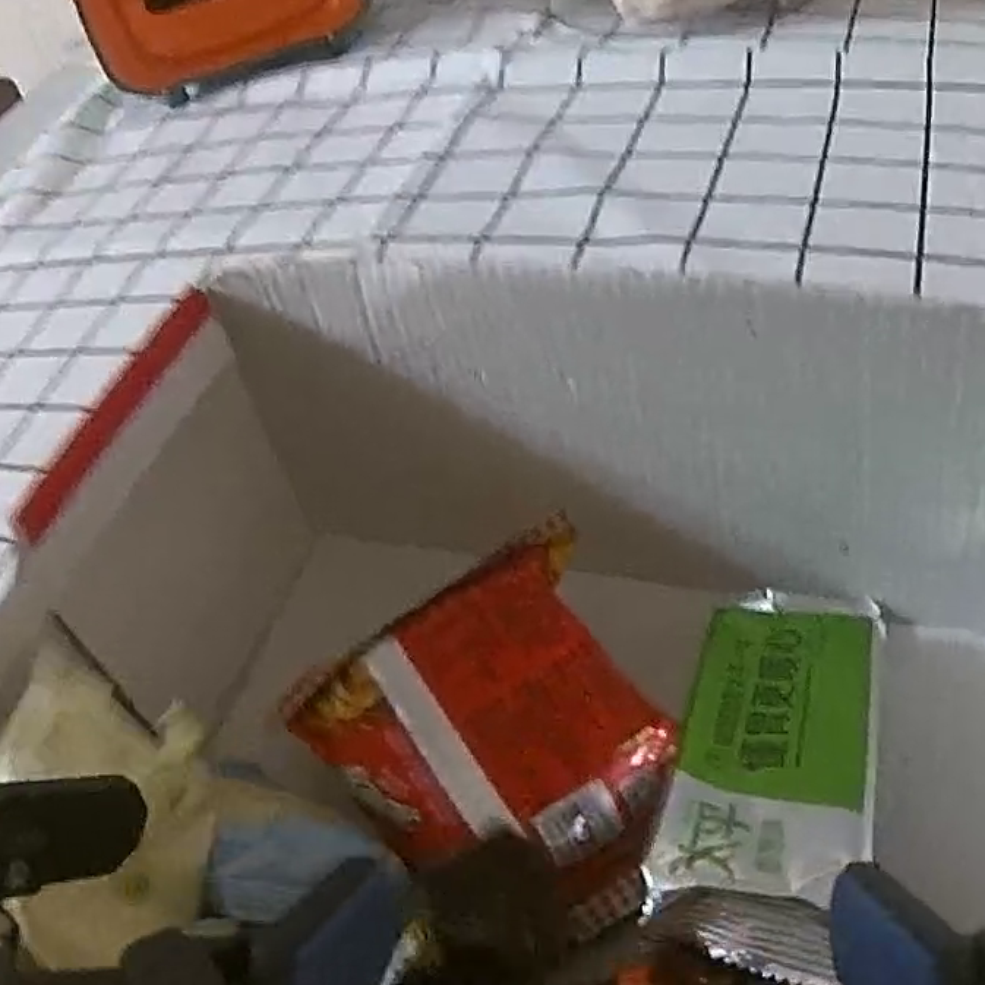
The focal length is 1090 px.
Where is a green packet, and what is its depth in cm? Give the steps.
Pixel: (772, 791)
Edge pixels: (680, 756), (873, 805)
Size in the image = √((873 - 680)² + (805 - 756)²) = 199 px
Actual size ≈ 4.6 cm
Depth = focal length · actual size / size in the image = 1090 · 4.6 / 199 = 25.2 cm
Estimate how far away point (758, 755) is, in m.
0.244
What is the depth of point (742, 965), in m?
0.209
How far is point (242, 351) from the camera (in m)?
0.298
